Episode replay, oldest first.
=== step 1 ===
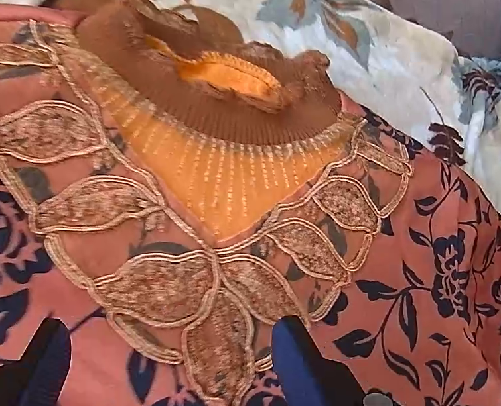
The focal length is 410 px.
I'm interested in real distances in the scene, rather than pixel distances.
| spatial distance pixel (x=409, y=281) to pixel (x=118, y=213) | 182 mm. |
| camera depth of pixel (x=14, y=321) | 145 mm. |
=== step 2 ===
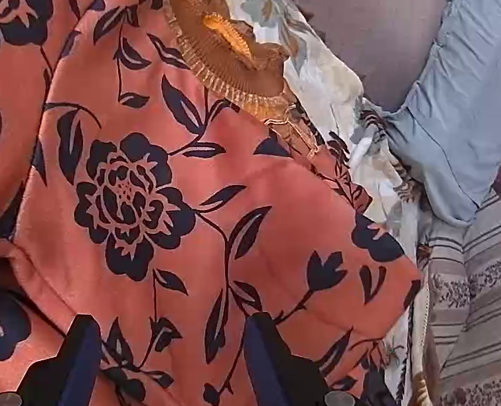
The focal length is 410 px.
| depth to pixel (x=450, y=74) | 640 mm. |
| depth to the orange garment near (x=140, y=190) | 216 mm. |
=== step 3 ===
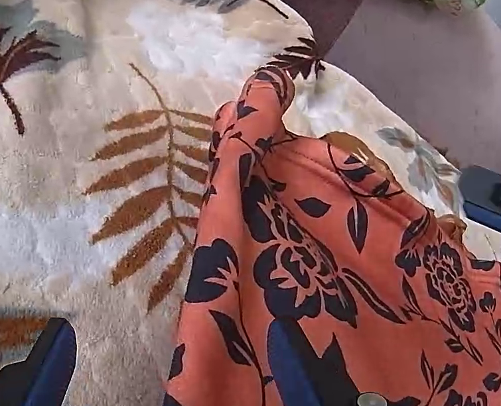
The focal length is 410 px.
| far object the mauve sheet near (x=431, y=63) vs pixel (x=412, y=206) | The mauve sheet near (x=431, y=63). |
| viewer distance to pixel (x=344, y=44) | 510 mm. |
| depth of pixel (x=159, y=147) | 244 mm. |
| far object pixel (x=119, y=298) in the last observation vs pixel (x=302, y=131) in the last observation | Pixel (x=302, y=131) in the last observation. |
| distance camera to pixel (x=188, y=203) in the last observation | 235 mm. |
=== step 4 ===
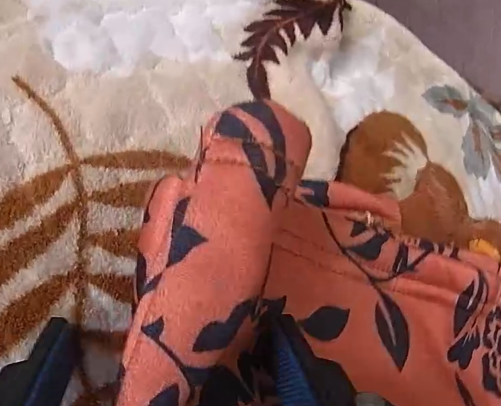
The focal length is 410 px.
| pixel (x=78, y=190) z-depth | 139 mm. |
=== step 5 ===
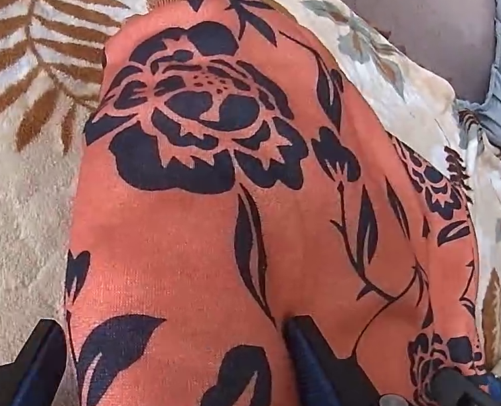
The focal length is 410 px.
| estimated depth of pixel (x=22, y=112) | 177 mm. |
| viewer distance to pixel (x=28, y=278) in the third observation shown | 157 mm. |
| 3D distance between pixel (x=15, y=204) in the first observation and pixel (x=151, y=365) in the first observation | 95 mm. |
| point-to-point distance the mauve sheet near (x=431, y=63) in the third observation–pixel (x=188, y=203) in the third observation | 480 mm. |
